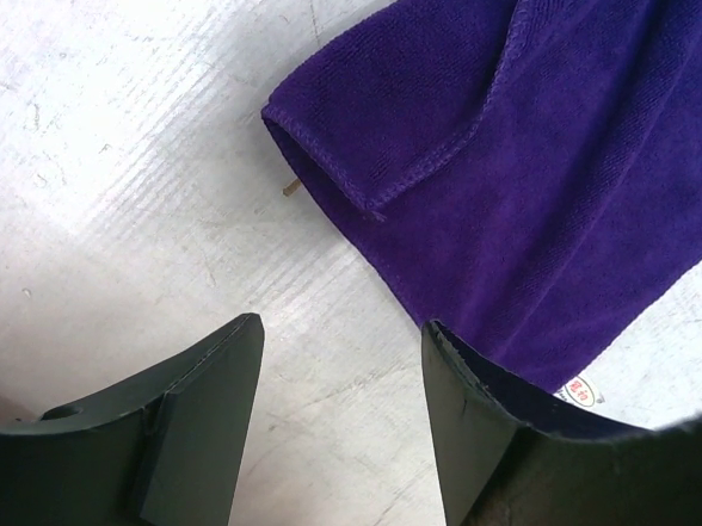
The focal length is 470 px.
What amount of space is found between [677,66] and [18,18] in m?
0.233

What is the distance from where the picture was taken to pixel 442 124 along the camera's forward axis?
0.170m

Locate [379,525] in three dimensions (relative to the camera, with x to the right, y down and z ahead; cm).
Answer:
(1.7, 15.8, 27.7)

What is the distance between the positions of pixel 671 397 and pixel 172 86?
0.320 m

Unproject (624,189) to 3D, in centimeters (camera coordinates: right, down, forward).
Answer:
(12.7, -3.4, 21.5)

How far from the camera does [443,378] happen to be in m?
0.110

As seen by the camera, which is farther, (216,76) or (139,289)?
(139,289)

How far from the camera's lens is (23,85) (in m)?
0.160

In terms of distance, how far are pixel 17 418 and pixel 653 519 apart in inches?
9.69

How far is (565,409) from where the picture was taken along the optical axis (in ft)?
0.257

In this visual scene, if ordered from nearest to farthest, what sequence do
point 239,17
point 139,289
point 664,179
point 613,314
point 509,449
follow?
point 509,449, point 239,17, point 139,289, point 664,179, point 613,314

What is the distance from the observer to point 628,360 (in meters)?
0.263

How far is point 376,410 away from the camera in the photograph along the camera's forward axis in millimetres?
242

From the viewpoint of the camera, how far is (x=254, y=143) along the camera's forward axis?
0.594 feet

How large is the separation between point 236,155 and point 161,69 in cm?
3.8

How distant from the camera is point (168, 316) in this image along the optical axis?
0.202 m

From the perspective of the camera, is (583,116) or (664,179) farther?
(664,179)

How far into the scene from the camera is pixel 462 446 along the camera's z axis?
91 millimetres

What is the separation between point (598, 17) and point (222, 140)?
15.1cm

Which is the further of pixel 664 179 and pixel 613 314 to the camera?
pixel 613 314

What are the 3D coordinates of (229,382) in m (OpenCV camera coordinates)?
(-0.030, 0.029, 0.115)

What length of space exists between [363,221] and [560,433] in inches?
5.36

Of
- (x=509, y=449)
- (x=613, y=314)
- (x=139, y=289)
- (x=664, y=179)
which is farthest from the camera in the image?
(x=613, y=314)
